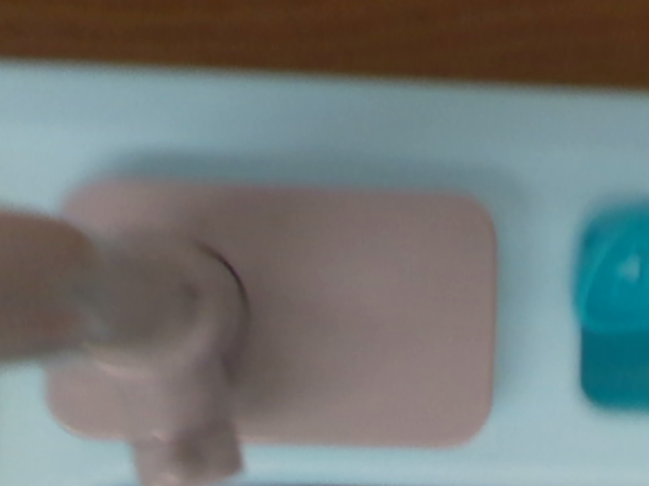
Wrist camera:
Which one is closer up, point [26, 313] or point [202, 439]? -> point [26, 313]
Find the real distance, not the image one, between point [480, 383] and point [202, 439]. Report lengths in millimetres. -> approx. 60 mm
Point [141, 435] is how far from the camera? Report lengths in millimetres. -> approx. 225 mm
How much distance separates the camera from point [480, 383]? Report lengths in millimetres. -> approx. 257 mm
